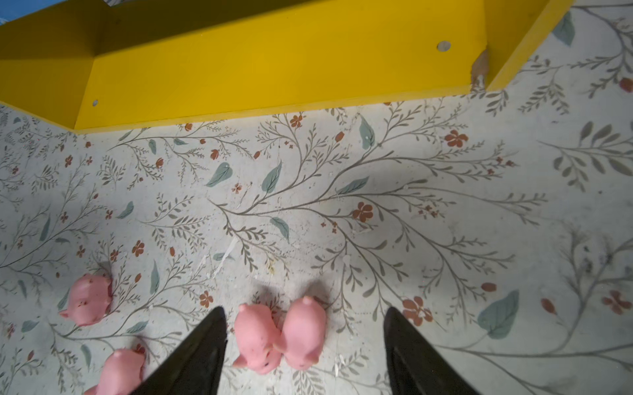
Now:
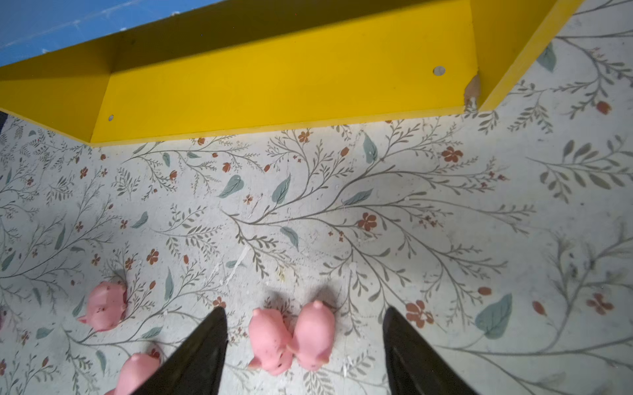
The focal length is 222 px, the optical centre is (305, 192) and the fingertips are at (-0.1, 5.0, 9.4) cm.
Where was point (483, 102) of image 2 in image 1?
[491, 80]
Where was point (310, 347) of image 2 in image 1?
[299, 345]
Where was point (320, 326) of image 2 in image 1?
[311, 323]
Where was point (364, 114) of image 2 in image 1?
[361, 96]
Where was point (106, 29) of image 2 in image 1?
out of view
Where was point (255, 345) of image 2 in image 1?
[240, 342]
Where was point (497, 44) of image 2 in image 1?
[509, 12]
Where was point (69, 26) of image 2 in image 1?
out of view
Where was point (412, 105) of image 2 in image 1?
[414, 85]
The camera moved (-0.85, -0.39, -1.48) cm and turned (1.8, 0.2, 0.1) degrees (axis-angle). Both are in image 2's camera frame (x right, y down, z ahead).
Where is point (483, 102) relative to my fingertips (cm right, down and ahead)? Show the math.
Same point in image 1: (491, 80)
Lens distortion: small
Corrected for the turn = (491, 80) rotated by (-1.8, -0.2, -0.1) degrees = (487, 89)
Shift in y = 89 − 102 = -13 px
Pixels from centre = 89 − 192 = -103 px
Depth = (focal length × move down − pixels from centre × move ahead) / shift = (222 × (-0.39) − (-103) × (-1.48)) / (-13) = (-86.58 − 152.44) / (-13) = -239.02 / (-13) = 18.4 cm
Right of the camera ≈ 14.8 cm
Down from the camera ≈ -7.0 cm
From the fingertips = (right, down, depth) − fingertips = (14.8, -7.0, 18.4) − (-0.1, 5.0, 9.4) = (14.9, -12.0, 9.0) cm
Between the fingers? no
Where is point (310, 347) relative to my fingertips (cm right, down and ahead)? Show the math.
Same point in image 1: (299, 345)
Lens distortion: small
Corrected for the turn = (299, 345) rotated by (-1.8, -0.2, -0.1) degrees = (298, 356)
Shift in x = 298 − 310 = -12 px
Pixels from centre = 298 − 305 = -7 px
Depth = (focal length × move right − pixels from centre × move ahead) / shift = (222 × (-0.85) − (-7) × (-1.48)) / (-12) = (-188.7 − 10.36) / (-12) = -199.06 / (-12) = 16.6 cm
Right of the camera ≈ 0.4 cm
Down from the camera ≈ 10.9 cm
From the fingertips = (right, down, depth) − fingertips = (0.4, 10.9, 16.6) − (-0.1, 5.0, 9.4) = (0.5, 5.9, 7.2) cm
Between the fingers? no
